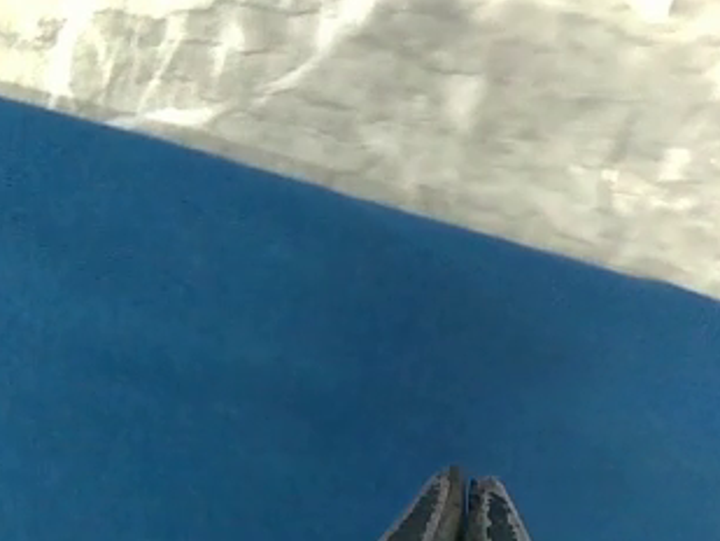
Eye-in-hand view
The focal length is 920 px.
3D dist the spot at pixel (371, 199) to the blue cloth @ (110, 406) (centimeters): 6.4
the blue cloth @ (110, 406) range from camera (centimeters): 17.6
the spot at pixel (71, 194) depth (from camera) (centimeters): 16.6
